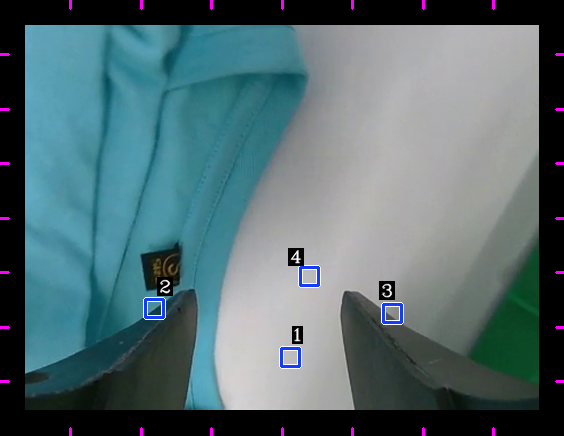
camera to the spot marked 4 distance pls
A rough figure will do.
Around 0.21 m

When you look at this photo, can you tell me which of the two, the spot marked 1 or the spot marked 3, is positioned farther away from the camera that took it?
The spot marked 1

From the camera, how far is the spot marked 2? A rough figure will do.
Around 0.10 m

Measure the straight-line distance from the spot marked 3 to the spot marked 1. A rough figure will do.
Around 0.14 m

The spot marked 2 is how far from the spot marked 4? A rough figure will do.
Around 0.12 m

